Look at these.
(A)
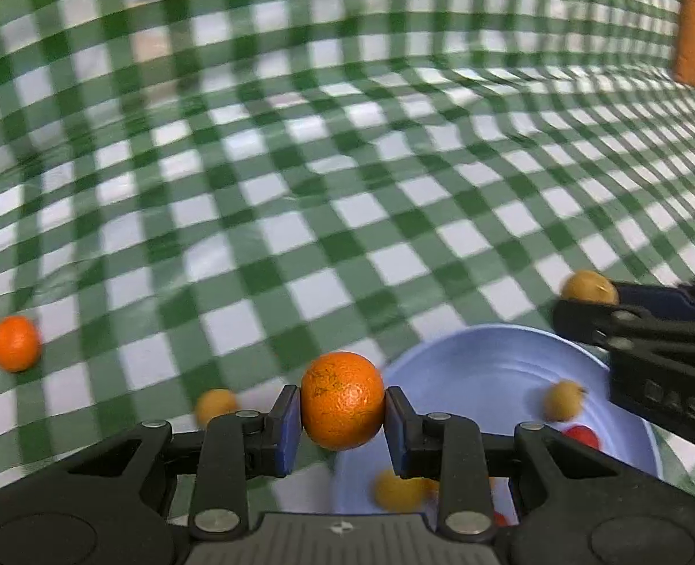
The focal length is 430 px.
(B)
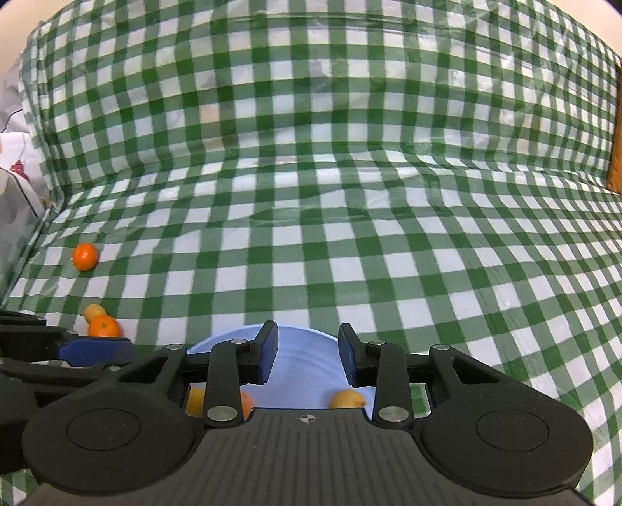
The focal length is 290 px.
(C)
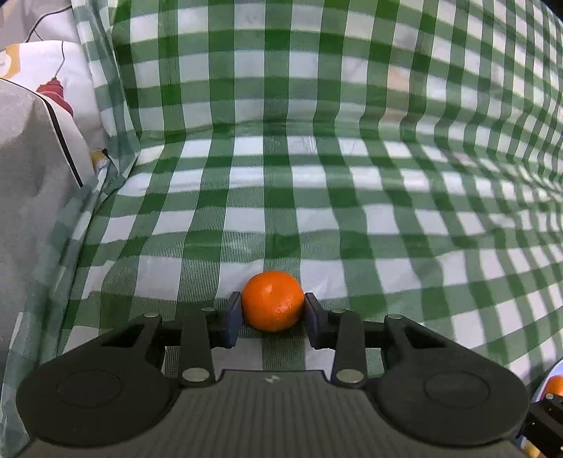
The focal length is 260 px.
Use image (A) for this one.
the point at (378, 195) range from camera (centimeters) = 34.8
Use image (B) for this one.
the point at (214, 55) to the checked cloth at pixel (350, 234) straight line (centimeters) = 35.3
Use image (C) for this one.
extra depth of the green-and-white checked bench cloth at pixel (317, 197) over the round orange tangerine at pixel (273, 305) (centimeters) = 10.4
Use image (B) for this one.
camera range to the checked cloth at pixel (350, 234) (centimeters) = 34.4
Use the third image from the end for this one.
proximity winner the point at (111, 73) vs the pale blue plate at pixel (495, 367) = pale blue plate at pixel (495, 367)
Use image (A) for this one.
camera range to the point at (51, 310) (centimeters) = 26.1
